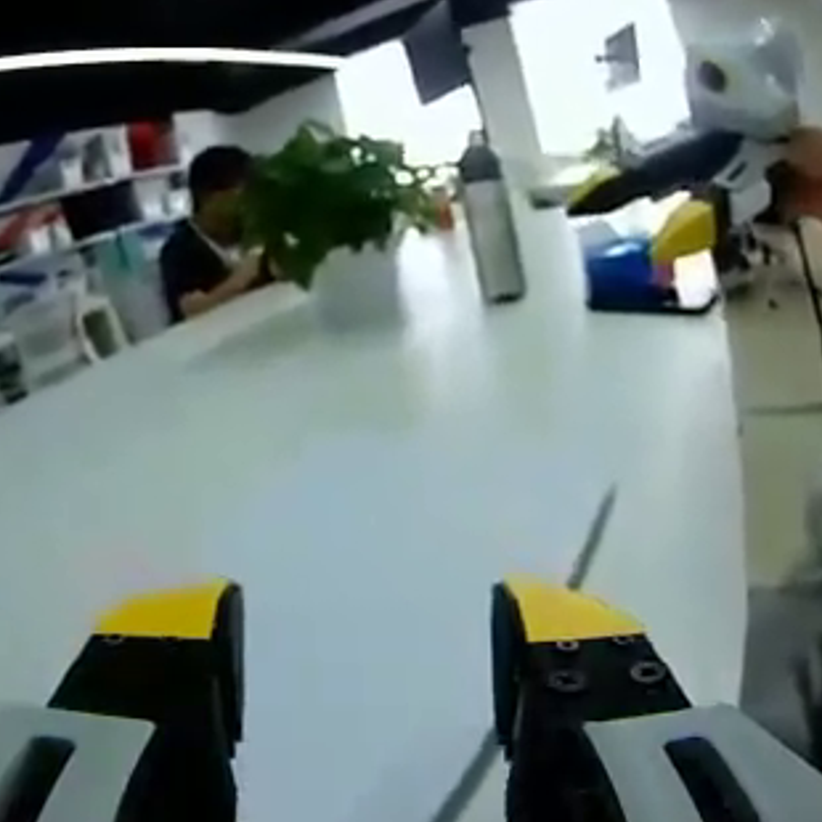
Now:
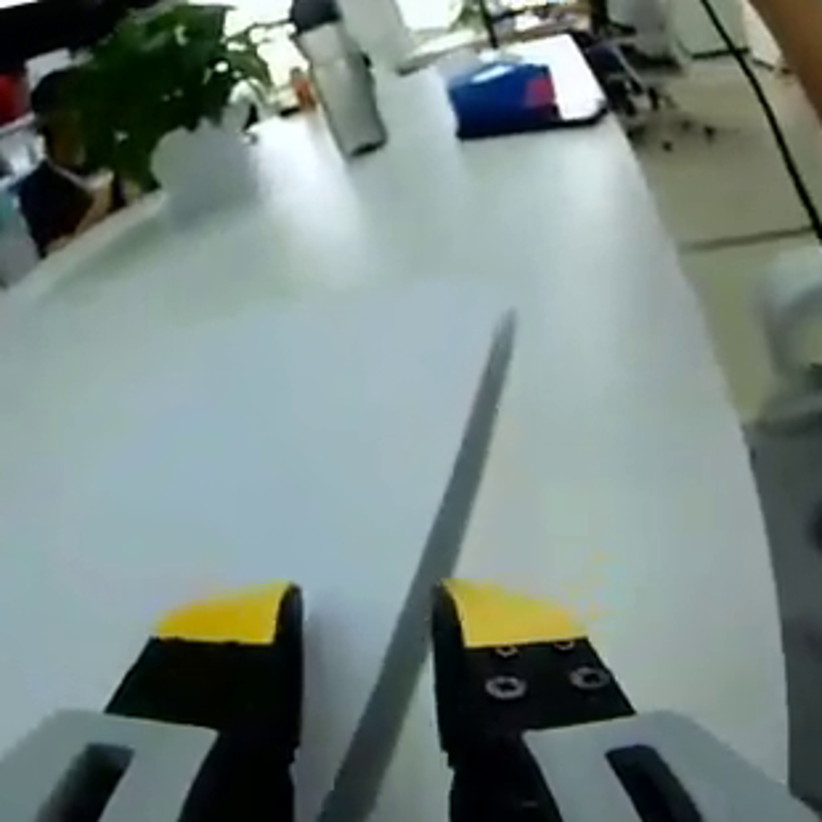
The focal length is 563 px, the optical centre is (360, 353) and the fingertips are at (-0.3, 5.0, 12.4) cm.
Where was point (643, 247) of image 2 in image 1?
[720, 443]
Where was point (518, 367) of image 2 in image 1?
[610, 532]
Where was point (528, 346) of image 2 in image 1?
[621, 513]
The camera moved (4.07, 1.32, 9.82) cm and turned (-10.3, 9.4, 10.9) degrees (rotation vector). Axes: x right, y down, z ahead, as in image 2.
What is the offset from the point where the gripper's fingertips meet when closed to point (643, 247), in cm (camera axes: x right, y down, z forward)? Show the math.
In image 1: (720, 443)
Lens distortion: too large to triangulate
Depth by eye ~ 26.5 cm
Right of the camera ~ 14.8 cm
Down from the camera ~ -5.5 cm
From the fingertips = (right, down, depth) - fingertips = (14.8, -5.5, 26.5) - (-0.3, 5.0, 12.4) = (15.1, -10.5, 14.1) cm
Between the fingers? no
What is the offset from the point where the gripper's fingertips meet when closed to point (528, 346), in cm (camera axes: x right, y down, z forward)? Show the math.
In image 1: (621, 513)
Lens distortion: too large to triangulate
Depth by eye ~ 23.0 cm
Right of the camera ~ 7.1 cm
Down from the camera ~ -0.3 cm
From the fingertips = (right, down, depth) - fingertips = (7.1, -0.3, 23.0) - (-0.3, 5.0, 12.4) = (7.4, -5.3, 10.6) cm
Between the fingers? no
